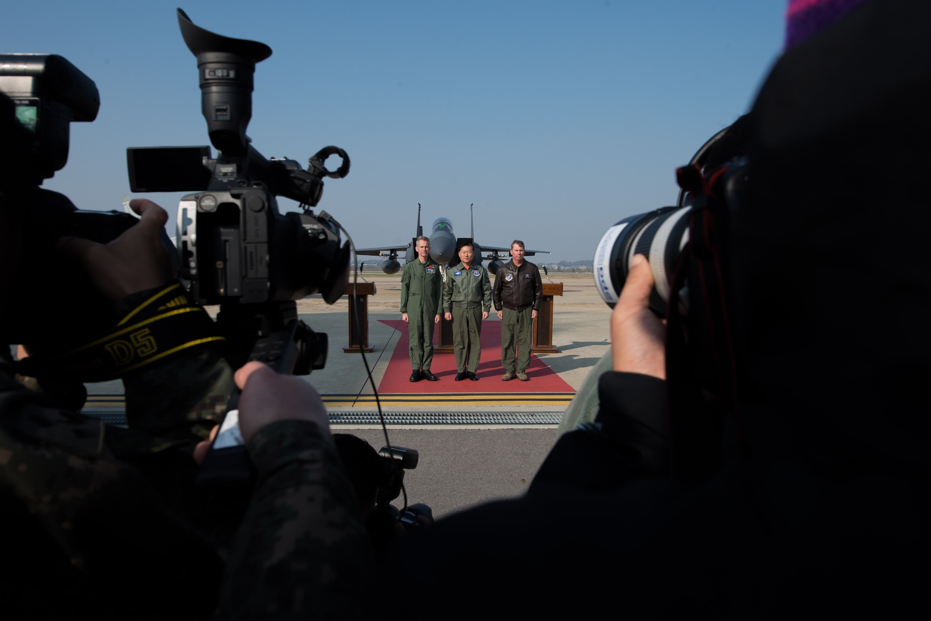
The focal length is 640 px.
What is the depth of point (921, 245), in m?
0.381
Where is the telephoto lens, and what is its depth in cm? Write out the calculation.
Location: (644, 242)
Endpoints: (598, 294), (690, 206)
Size in the image = sqrt((690 - 598)**2 + (294 - 206)**2) = 127 px
Physical size ~ 12.0 cm
Depth = focal length * physical size / size in the image = 640 * 12.0 / 127 = 60.5 cm
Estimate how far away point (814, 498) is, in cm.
40.8
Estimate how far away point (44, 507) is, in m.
0.504
